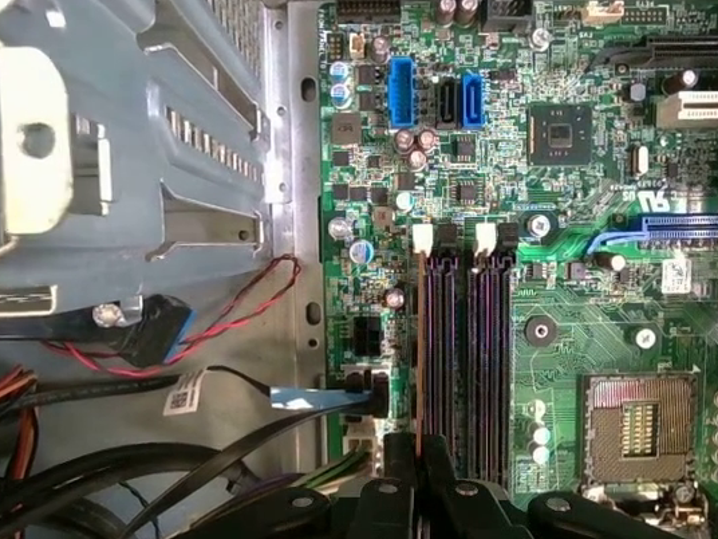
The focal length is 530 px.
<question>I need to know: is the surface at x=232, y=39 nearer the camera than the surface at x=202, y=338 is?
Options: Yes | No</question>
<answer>Yes</answer>
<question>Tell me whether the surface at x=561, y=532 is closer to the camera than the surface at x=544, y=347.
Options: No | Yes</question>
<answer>Yes</answer>
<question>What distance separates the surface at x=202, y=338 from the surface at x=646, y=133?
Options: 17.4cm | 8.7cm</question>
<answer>17.4cm</answer>
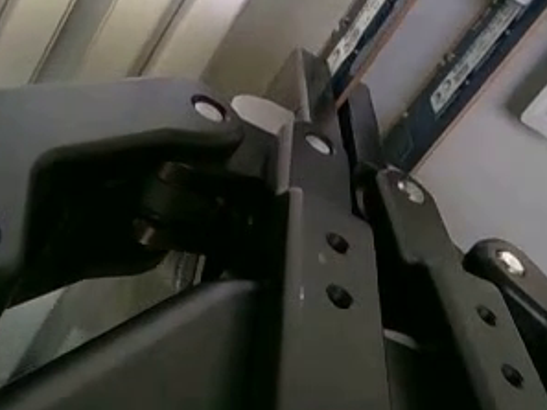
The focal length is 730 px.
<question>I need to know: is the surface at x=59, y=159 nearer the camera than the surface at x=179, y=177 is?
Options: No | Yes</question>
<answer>Yes</answer>
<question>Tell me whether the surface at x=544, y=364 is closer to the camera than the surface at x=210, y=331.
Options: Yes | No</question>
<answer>No</answer>
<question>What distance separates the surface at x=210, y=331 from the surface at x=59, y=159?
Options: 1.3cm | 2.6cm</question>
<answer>2.6cm</answer>
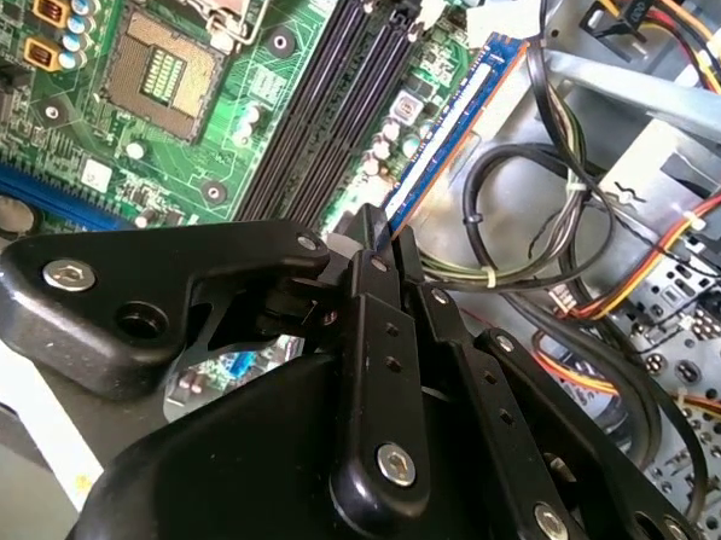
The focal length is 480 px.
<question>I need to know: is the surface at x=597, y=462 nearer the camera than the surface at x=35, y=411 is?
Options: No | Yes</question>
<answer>No</answer>
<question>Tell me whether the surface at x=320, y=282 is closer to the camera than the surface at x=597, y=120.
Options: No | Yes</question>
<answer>Yes</answer>
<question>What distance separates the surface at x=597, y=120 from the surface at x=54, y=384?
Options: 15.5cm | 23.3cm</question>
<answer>23.3cm</answer>
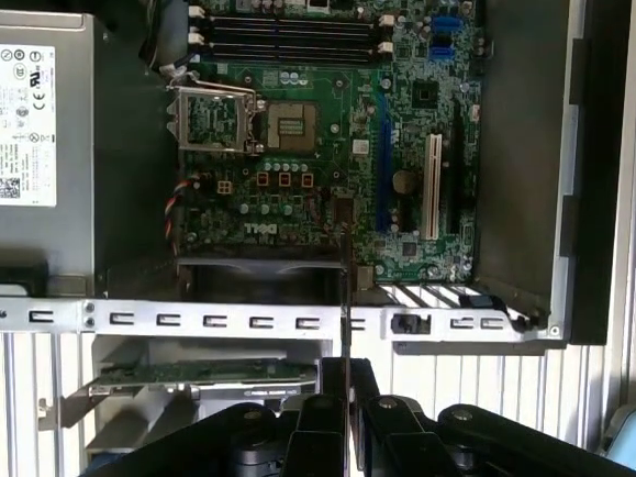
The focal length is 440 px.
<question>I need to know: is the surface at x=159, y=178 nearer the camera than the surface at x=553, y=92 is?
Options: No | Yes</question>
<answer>No</answer>
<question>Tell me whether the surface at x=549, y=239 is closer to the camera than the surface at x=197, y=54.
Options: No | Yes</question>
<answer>Yes</answer>
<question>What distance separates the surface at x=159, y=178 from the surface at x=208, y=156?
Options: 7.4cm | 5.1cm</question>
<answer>5.1cm</answer>
